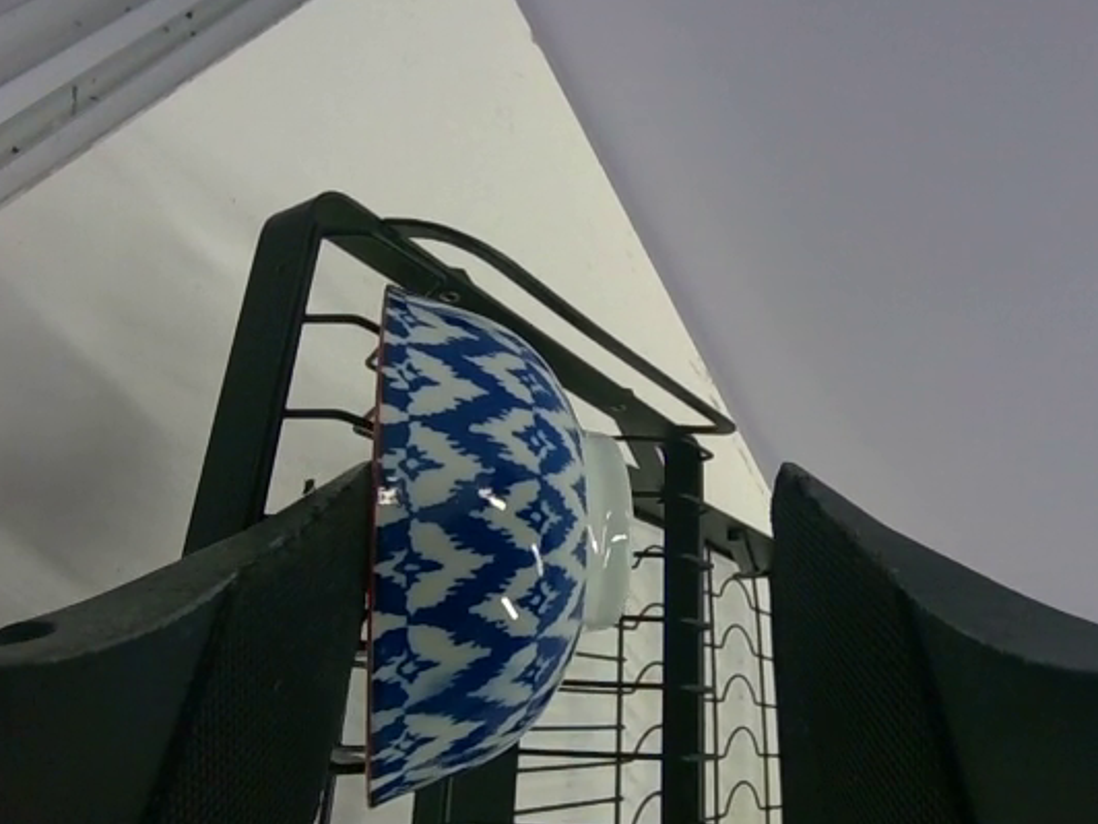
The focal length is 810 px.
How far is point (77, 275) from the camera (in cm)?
25.8
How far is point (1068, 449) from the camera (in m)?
0.685
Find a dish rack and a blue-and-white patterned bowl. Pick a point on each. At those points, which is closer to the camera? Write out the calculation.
Dish rack: at (614, 785), depth: about 43.2 cm
Blue-and-white patterned bowl: at (481, 529), depth: about 14.0 cm
Depths: 14.0 < 43.2
Answer: blue-and-white patterned bowl
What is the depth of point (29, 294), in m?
0.245
